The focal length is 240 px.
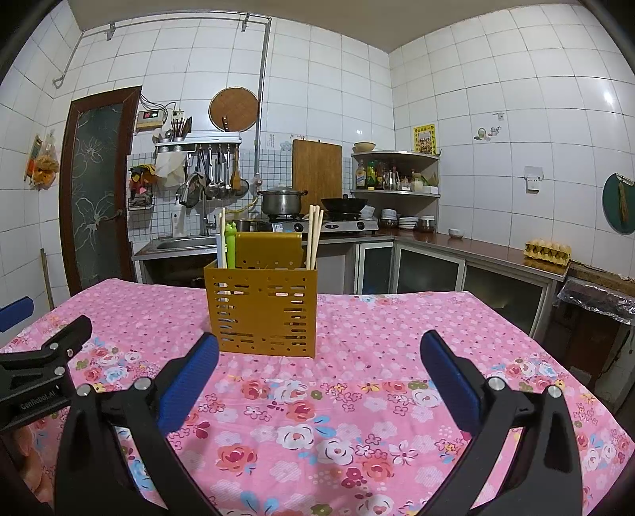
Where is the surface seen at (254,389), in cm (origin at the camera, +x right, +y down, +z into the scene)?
(-7.6, 15.4, 25.6)

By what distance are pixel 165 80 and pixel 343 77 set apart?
1.50 metres

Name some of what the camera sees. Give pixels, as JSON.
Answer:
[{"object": "egg tray", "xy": [549, 250]}]

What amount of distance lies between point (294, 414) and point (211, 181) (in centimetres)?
144.4

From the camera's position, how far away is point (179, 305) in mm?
453

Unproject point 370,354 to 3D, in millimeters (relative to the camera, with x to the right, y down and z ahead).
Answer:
(76, 136, 333)

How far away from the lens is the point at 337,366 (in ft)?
1.02

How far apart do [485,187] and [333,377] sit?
176.0 centimetres

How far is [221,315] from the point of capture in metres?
0.32

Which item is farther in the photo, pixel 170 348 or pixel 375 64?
pixel 375 64

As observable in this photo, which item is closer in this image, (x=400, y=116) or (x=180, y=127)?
(x=180, y=127)

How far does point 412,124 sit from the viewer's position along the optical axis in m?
1.89

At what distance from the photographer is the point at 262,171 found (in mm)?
1635

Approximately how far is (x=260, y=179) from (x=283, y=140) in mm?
374

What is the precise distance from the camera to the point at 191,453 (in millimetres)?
153

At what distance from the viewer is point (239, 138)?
1.49 metres

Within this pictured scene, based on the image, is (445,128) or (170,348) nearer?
(170,348)

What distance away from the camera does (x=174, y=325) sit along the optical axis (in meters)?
0.37
